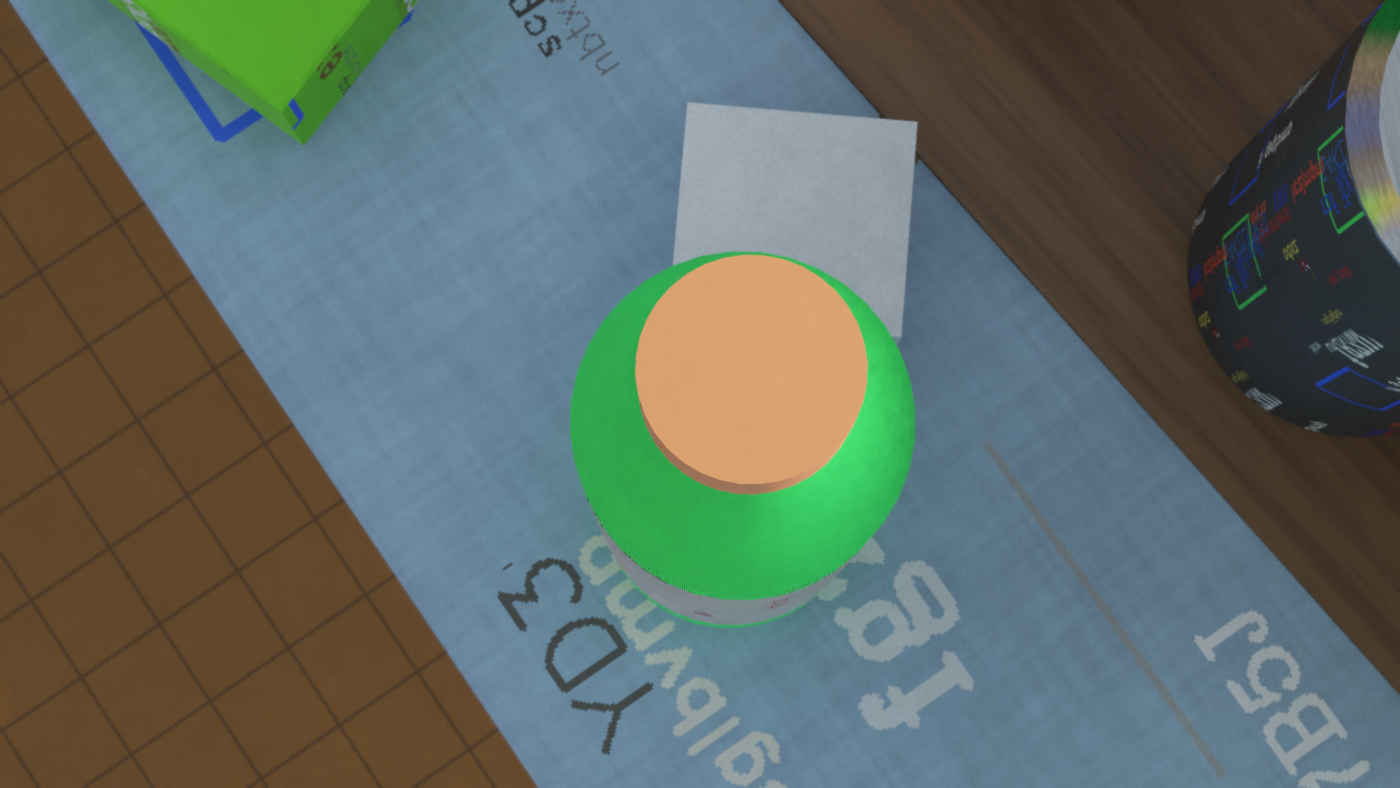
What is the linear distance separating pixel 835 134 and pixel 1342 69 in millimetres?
116

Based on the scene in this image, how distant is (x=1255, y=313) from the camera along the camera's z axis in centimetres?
42.5

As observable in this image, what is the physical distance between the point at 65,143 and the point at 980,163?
0.924m

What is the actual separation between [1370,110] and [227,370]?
39.19 inches

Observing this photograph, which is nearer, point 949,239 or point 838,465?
point 838,465

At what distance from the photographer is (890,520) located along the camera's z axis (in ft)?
1.527

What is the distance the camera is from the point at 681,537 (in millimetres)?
335

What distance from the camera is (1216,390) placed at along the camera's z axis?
46.7 cm

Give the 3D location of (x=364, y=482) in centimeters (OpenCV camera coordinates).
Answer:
(-6.7, 1.8, 46.6)

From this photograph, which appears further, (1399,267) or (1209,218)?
(1209,218)

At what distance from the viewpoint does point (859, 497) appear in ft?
1.103

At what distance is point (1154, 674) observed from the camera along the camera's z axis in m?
0.461

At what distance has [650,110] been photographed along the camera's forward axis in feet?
1.566

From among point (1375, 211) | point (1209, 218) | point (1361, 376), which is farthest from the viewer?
point (1209, 218)

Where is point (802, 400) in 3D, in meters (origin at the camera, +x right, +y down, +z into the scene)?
(0.013, 0.001, 0.300)

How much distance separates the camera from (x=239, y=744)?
1249mm

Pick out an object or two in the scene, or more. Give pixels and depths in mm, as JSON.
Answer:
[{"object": "block", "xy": [802, 195], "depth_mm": 450}]

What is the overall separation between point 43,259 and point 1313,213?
1.023m
